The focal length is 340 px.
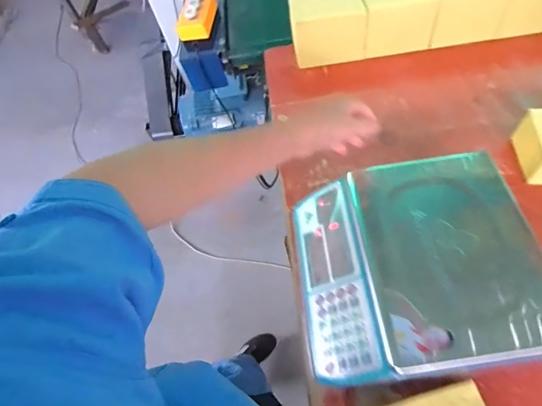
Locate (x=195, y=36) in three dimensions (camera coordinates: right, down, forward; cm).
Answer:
(-17.8, -39.7, 88.0)

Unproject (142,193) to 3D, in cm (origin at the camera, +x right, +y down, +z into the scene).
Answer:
(-15.0, -0.9, 42.4)

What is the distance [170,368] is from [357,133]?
1.213 ft

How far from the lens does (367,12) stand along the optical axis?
762 mm

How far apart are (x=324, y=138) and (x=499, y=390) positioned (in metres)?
0.407

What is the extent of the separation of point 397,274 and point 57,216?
377 mm

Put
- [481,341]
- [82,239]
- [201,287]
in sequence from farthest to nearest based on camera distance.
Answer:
[201,287], [481,341], [82,239]

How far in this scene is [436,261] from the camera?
43.6 cm

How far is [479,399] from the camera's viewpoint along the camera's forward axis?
0.380 m

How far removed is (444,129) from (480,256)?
0.331 metres

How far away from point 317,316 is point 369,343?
91mm

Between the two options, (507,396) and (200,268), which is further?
(200,268)

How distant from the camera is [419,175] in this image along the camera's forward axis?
49.5 cm

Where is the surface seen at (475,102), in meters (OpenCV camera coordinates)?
(0.426, -0.208, 0.697)

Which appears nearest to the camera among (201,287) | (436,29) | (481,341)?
(481,341)

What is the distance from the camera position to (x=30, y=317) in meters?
0.175

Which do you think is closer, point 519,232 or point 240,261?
point 519,232

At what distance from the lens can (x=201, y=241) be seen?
137.8 cm

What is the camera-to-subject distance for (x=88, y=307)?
199mm

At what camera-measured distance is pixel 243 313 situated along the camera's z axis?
1411mm

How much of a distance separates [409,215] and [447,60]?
51.1cm

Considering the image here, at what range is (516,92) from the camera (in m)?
0.711

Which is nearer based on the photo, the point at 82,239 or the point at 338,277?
the point at 82,239
